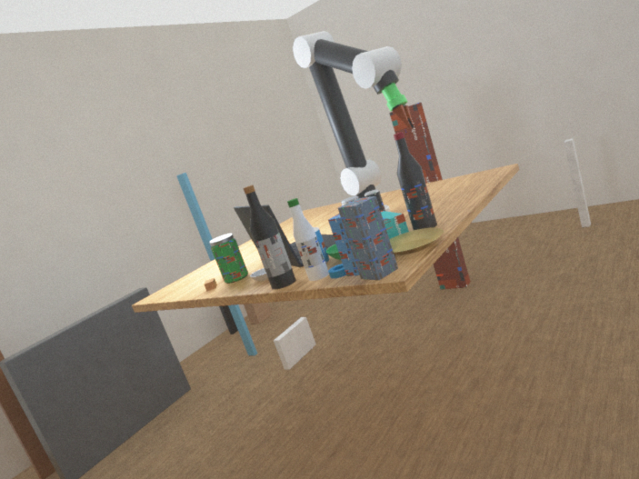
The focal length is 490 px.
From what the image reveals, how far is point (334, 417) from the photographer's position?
2364 millimetres

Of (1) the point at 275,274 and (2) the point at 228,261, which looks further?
(2) the point at 228,261

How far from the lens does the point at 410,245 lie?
1370 mm

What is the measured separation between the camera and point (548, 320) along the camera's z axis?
2.576 m

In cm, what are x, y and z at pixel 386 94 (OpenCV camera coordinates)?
(21.0, -45.1, 153.6)

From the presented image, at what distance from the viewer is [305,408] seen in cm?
252.7

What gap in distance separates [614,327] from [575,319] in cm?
20.4

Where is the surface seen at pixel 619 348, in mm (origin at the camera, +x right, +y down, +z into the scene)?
(1328, 483, 2152)

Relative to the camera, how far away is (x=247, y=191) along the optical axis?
1.362 meters

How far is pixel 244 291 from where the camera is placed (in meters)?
1.503

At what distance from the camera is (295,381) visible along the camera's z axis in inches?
112.19

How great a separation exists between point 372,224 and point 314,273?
0.264m

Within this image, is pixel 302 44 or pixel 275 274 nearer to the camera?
pixel 275 274

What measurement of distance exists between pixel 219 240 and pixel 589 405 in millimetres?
1536

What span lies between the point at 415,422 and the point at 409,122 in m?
1.306

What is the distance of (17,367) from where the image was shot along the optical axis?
2.445 metres

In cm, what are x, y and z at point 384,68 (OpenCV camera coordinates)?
(19.7, -52.1, 150.1)

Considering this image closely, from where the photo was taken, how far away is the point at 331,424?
2.313 metres

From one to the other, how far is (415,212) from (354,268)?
1.059ft

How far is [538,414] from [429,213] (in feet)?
3.405
